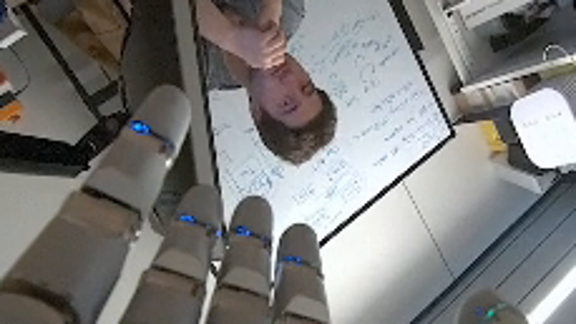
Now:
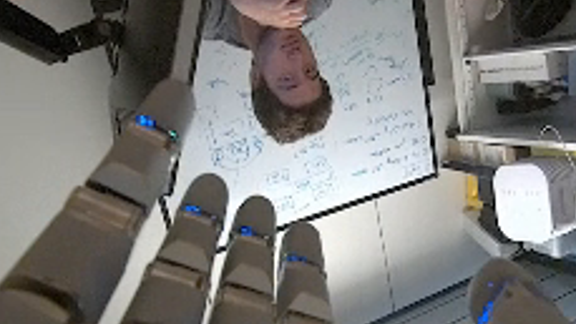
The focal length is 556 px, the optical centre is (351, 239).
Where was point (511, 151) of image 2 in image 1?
[520, 84]
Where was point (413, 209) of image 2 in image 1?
[442, 176]
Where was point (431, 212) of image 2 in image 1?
[459, 171]
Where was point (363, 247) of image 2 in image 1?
[405, 231]
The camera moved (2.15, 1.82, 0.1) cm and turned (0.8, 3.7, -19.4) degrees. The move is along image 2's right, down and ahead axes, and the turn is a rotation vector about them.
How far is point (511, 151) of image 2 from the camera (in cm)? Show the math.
Match in image 1: (520, 84)
Lens distortion: small, but non-square pixels can throw off triangulation
Estimated depth: about 208.4 cm
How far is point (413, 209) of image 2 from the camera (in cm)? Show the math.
Match in image 1: (442, 176)
Lens distortion: small
With the camera's turn undone = (442, 176) rotated by (-0.8, -3.7, 19.4) degrees = (420, 212)
Parallax in x = 420 - 413 = 7 px, too small to triangulate
Estimated depth: about 259.6 cm
